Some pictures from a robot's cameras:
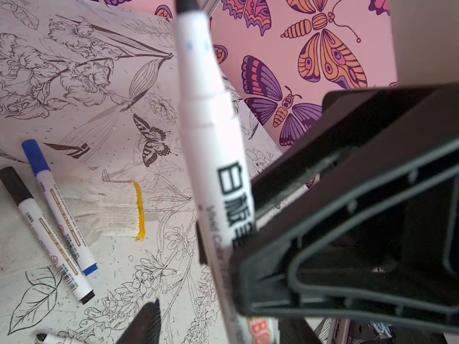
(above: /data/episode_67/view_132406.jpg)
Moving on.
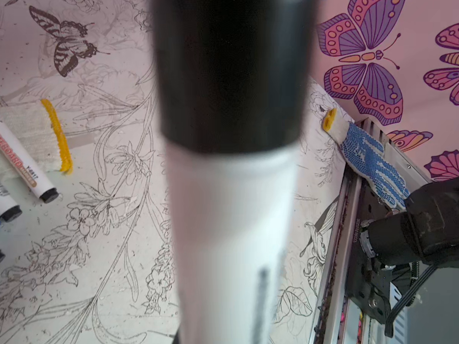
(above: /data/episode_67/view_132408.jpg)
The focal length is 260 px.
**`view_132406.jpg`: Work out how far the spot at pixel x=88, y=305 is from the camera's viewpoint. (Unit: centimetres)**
~23.6 cm

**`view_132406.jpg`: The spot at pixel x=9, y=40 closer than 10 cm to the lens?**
no

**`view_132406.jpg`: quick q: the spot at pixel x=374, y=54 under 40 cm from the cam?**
no

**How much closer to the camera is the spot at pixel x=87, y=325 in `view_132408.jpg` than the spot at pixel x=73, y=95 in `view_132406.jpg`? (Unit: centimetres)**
14.9 cm

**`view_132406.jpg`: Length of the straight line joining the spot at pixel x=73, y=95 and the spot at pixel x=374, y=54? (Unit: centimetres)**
~58.6 cm

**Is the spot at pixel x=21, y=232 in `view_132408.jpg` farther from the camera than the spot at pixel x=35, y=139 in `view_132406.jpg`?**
no

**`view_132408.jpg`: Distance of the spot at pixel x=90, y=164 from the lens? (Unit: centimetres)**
~24.2 cm

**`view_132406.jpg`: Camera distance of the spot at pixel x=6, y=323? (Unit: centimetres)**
~19.4 cm

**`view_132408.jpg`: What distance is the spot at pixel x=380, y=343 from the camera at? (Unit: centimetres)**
~33.9 cm

